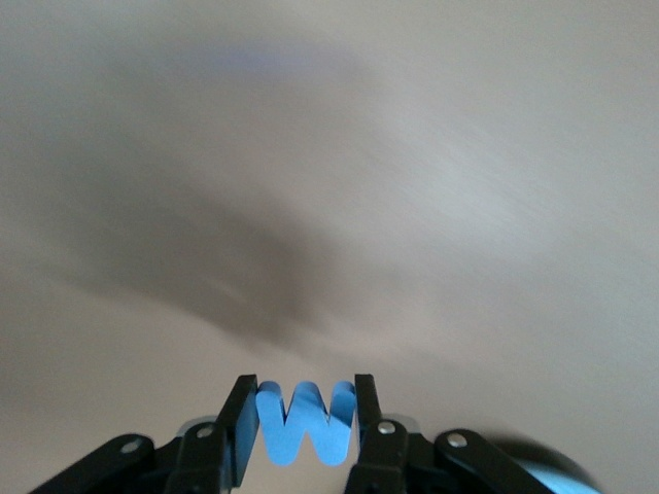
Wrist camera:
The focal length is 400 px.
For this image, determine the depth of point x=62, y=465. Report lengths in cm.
23.9 centimetres
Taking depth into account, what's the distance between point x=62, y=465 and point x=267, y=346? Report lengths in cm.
15.2 centimetres
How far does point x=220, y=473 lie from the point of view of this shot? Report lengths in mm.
91 millimetres
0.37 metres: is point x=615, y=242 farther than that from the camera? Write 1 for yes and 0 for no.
0
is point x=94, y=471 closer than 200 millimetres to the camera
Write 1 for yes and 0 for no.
1
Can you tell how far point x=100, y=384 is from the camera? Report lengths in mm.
221 millimetres
